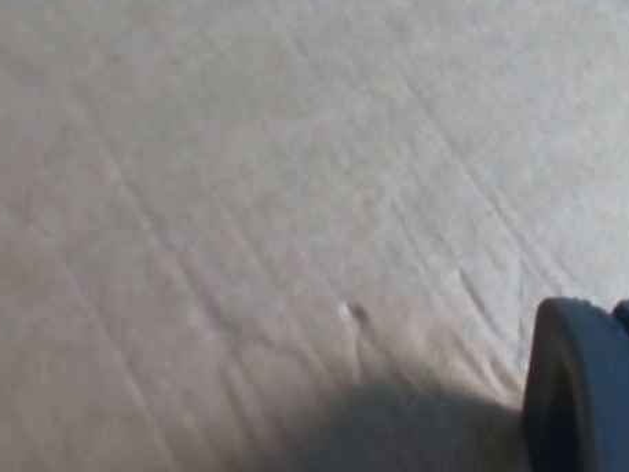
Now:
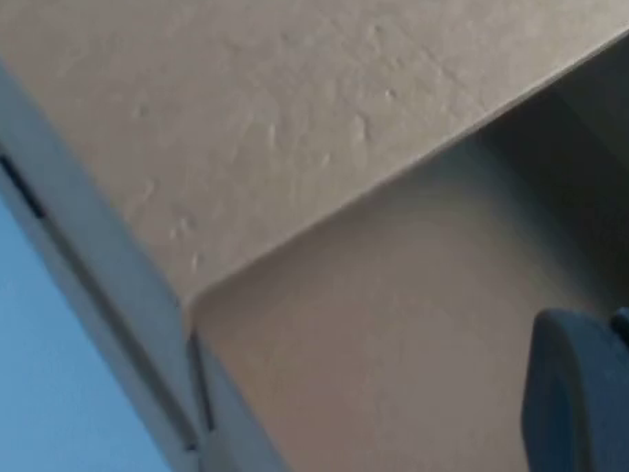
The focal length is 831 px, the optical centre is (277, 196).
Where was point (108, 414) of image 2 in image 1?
out of view
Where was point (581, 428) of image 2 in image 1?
on the gripper
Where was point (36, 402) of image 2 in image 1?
out of view
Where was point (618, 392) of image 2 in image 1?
on the gripper
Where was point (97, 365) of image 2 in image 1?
out of view
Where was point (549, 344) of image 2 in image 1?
on the gripper
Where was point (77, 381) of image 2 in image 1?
out of view
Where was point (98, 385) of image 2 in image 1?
out of view
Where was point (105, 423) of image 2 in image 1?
out of view
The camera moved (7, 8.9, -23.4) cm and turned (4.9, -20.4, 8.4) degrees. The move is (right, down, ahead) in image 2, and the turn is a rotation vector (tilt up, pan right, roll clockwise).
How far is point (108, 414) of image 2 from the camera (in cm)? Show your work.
Match in image 1: out of view, so can't triangulate
Depth ≈ 53.0 cm
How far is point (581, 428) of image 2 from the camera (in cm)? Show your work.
Match in image 1: it moves with the camera, so can't triangulate
Depth ≈ 8.6 cm
